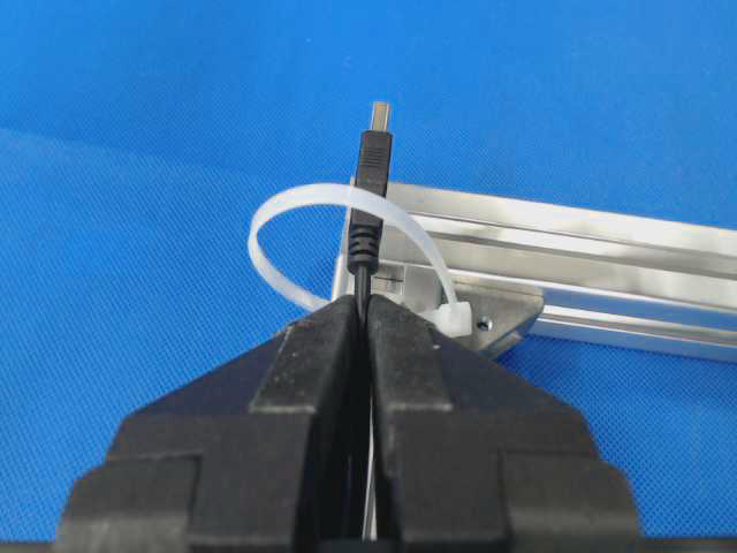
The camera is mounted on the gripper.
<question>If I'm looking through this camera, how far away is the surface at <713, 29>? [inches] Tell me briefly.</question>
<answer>About 11.2 inches from the camera.</answer>
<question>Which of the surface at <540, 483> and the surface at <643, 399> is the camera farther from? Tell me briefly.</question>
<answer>It would be the surface at <643, 399>.</answer>
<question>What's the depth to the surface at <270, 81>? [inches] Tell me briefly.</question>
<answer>Maybe 10.3 inches.</answer>
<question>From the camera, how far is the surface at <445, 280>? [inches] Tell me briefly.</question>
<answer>Roughly 6.3 inches.</answer>
